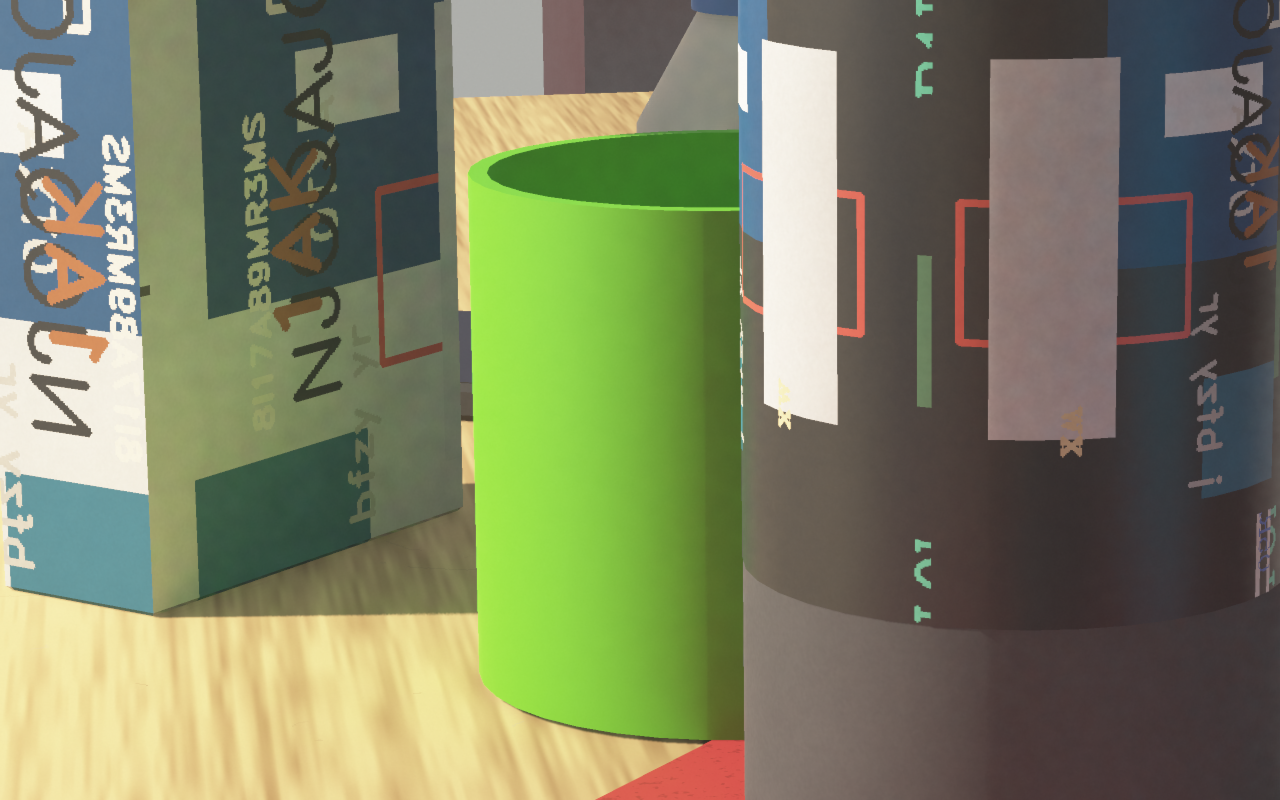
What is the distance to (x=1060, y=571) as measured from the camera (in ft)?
1.66

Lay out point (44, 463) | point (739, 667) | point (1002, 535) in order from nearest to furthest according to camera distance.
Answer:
point (1002, 535)
point (739, 667)
point (44, 463)

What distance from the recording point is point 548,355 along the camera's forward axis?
1.947 ft

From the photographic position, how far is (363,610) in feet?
2.21

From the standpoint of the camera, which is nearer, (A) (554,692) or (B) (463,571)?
(A) (554,692)

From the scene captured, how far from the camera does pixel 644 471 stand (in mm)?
588

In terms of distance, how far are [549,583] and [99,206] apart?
0.375 ft

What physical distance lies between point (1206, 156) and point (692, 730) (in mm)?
141

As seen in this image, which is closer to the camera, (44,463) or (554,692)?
(554,692)

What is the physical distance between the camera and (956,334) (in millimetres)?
500

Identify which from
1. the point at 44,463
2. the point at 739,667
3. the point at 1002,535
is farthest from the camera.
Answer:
the point at 44,463

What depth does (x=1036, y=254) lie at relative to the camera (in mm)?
496

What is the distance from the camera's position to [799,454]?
0.52 metres

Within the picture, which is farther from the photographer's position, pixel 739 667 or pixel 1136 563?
pixel 739 667

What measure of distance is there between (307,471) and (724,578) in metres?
0.13

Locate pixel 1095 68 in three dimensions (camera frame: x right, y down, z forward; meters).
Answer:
(0.057, -0.042, 0.491)

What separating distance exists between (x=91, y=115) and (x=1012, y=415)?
8.49 inches

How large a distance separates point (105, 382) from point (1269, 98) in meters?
0.24

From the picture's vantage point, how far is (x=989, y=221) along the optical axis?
0.50 meters

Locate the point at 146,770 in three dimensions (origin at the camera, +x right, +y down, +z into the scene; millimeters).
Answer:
(-74, 56, 587)

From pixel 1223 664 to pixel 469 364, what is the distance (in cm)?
33.8

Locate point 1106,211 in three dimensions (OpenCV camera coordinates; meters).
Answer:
(0.059, -0.024, 0.496)

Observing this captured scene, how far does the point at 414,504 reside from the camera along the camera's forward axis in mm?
728
